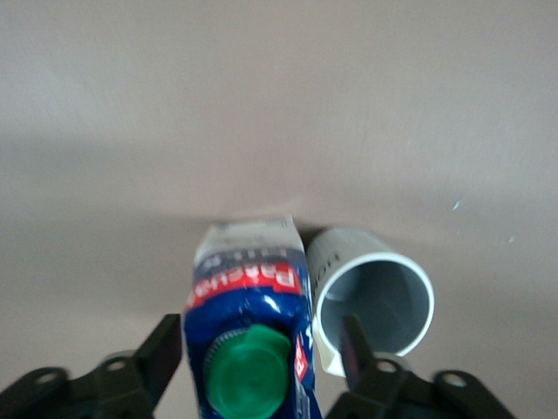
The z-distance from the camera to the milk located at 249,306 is 150 mm.
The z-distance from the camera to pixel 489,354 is 355 mm.
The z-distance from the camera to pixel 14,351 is 319 mm.
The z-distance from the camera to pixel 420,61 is 294 mm.
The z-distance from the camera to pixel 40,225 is 298 mm.
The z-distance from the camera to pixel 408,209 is 319 mm.
